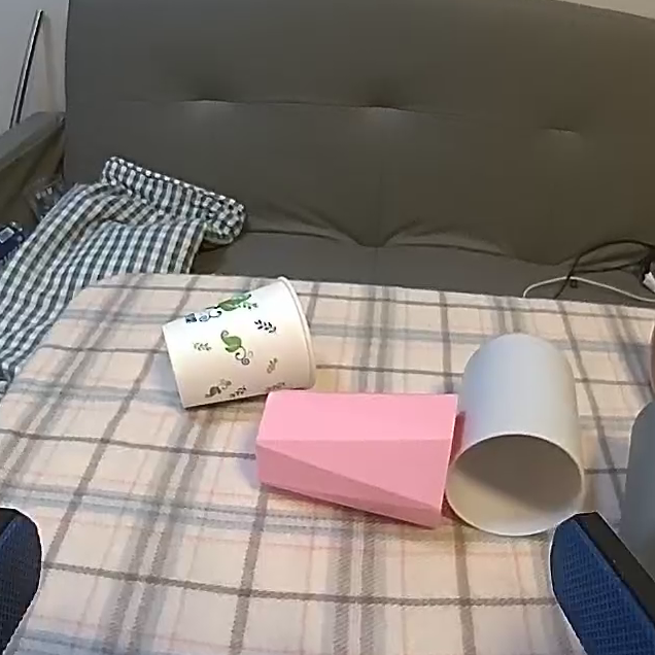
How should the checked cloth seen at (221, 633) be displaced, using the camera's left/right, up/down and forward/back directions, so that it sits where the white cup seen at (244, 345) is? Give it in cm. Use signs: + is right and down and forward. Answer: 0.4, -12.8, 10.5
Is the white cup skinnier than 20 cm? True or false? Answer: True
